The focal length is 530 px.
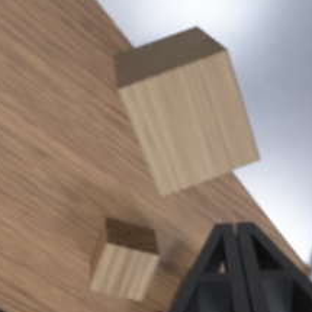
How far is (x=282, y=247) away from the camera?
1.247ft

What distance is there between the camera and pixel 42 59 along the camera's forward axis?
1.037ft

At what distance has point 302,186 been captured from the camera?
36.2 cm

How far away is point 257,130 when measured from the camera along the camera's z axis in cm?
34.3

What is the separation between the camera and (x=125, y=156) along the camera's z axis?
34.2 cm

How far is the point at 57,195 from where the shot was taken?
0.348 m
